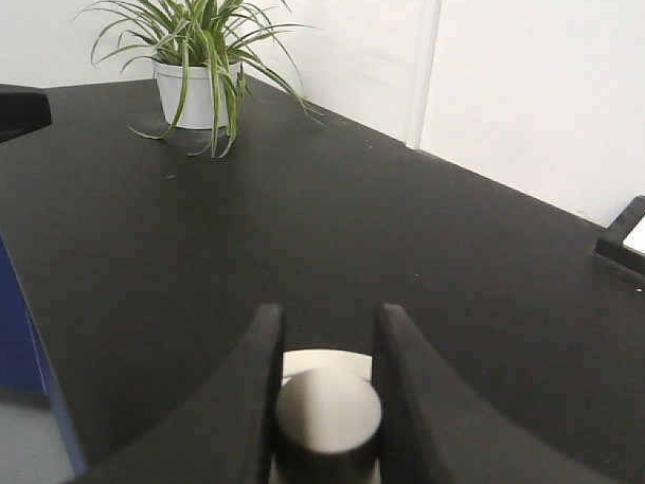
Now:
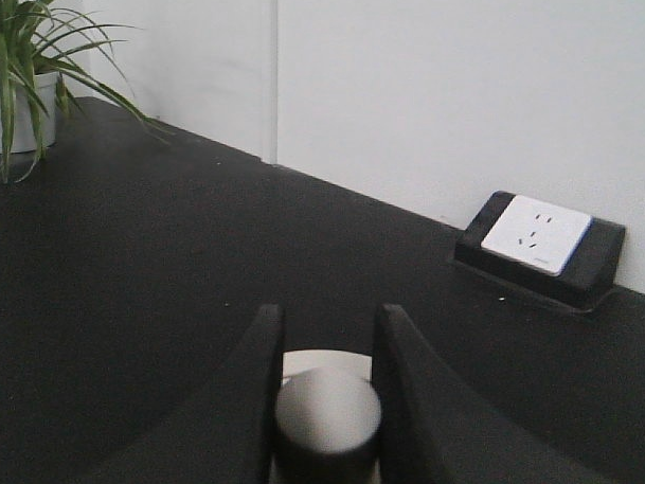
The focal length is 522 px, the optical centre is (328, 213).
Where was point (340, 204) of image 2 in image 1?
[485, 193]
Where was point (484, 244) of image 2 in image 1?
[625, 242]
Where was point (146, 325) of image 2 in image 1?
[363, 284]
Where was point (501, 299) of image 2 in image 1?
[638, 290]
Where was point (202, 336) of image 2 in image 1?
[406, 296]
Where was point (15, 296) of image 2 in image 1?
[263, 252]
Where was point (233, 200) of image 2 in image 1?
[393, 183]
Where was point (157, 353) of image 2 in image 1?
[378, 305]
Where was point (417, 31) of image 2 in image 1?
[578, 49]
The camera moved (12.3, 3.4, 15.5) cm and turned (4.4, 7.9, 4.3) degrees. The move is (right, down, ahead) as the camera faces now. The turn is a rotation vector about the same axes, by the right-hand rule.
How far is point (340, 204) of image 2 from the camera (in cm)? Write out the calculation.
Match in image 1: (485, 193)
Lens distortion: small
Corrected for the turn = (485, 193) rotated by (-4.4, -7.9, -4.3) degrees = (409, 224)
Disparity in x = 409 − 340 = 69 px
Pixels from centre = 409 − 328 = 81 px
Depth = (focal length × move right − pixels from centre × move ahead) ÷ disparity = (522 × 12.3 − 81 × 15.5) ÷ 69 = (6420.6 − 1255.5) ÷ 69 = 5165.1 ÷ 69 = 74.9 cm
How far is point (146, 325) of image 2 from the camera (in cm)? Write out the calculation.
Match in image 1: (363, 284)
Lens distortion: small
Corrected for the turn = (363, 284) rotated by (-4.4, -7.9, -4.3) degrees = (298, 325)
Disparity in x = 298 − 146 = 152 px
Pixels from centre = 298 − 328 = -30 px
Depth = (focal length × move right − pixels from centre × move ahead) ÷ disparity = (522 × 12.3 − (-30) × 15.5) ÷ 152 = (6420.6 − (-465)) ÷ 152 = 6885.6 ÷ 152 = 45.3 cm
